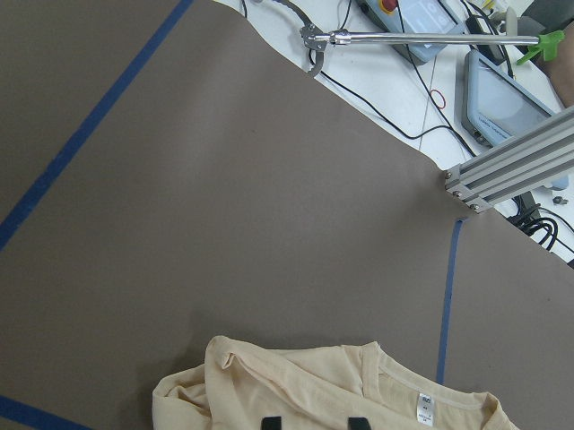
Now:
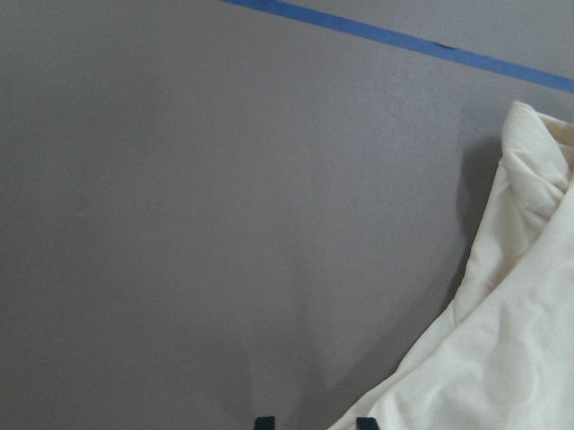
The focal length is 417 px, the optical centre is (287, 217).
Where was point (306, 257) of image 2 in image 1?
out of view
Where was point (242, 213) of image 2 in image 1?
out of view
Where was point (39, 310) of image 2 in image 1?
out of view
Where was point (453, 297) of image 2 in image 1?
out of view
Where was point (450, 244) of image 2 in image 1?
out of view
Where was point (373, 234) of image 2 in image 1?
out of view
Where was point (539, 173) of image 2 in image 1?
out of view
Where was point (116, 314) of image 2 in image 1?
out of view
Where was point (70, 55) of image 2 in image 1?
out of view
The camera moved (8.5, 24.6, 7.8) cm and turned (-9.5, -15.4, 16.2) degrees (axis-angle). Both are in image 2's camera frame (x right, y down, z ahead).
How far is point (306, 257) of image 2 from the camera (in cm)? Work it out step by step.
In image 1: out of view, so can't triangulate
Estimated depth ≈ 19.1 cm
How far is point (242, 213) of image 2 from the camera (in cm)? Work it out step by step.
In image 1: out of view, so can't triangulate
Estimated depth ≈ 19.2 cm
